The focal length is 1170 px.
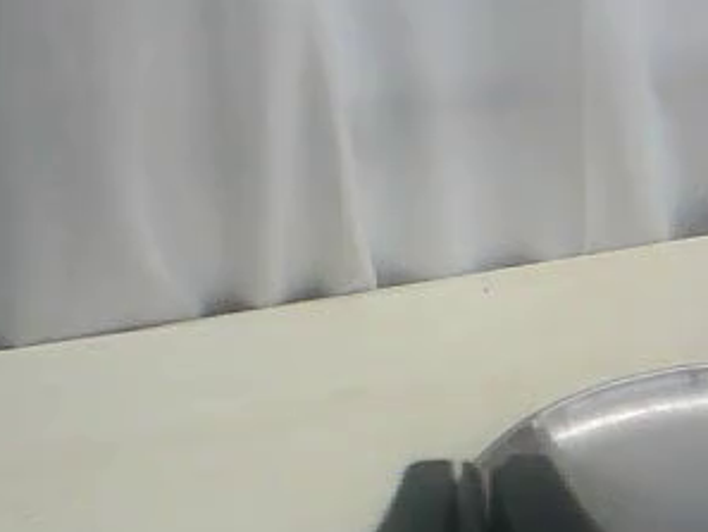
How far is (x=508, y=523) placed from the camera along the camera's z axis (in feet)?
0.330

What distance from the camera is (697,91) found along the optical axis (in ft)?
2.233

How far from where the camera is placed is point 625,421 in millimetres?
508

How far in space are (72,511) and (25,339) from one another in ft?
0.622

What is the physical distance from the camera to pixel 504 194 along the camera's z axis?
0.693m

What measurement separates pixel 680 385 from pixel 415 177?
22.5 cm

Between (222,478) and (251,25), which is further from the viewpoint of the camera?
(251,25)

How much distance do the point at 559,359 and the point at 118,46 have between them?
28.0 centimetres

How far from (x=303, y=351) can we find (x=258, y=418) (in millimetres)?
66

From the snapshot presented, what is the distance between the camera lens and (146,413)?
59.9 cm

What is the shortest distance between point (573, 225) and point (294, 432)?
23.9 centimetres

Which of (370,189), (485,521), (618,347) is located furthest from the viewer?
(370,189)

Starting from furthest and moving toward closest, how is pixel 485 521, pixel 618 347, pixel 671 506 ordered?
1. pixel 618 347
2. pixel 671 506
3. pixel 485 521

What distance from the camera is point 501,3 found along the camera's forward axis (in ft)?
2.114

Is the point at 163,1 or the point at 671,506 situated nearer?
the point at 671,506

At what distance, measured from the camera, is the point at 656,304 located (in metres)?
0.635

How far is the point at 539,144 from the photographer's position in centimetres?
68.1

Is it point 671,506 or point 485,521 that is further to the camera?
point 671,506

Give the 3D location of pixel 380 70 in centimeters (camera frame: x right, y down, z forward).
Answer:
(1.5, -10.8, 65.4)

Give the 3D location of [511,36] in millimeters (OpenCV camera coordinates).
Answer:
(88, -128, 652)

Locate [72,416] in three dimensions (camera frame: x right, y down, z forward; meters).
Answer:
(-0.140, 0.076, 0.609)

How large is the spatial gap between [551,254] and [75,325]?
283 millimetres

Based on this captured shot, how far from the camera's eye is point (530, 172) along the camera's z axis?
2.259 feet
